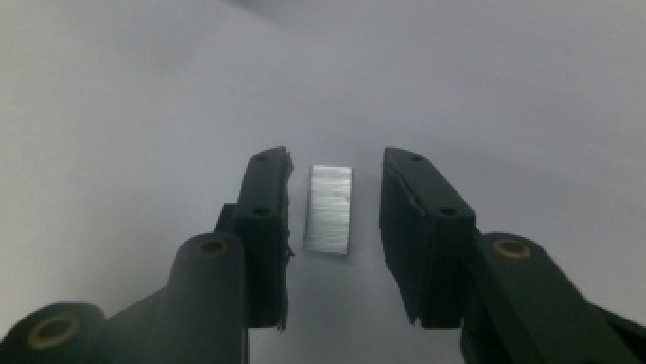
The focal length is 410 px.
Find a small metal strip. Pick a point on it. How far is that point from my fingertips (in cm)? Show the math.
Where the fingertips would meet: at (331, 178), depth ≈ 11.2 cm
Small metal strip: at (328, 209), depth ≈ 11.4 cm
Ahead = object depth - fingertip depth = 11.4 - 11.2 = 0.2 cm
Right of the fingertips ≈ -0.1 cm
Down from the fingertips ≈ 0.9 cm
Total distance = sqrt(ahead^2 + right^2 + down^2) = sqrt(0.2^2 + (-0.1)^2 + 0.9^2) = 0.9 cm
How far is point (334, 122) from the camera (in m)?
0.128
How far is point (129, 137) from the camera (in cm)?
13.7
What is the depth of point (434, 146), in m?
0.122
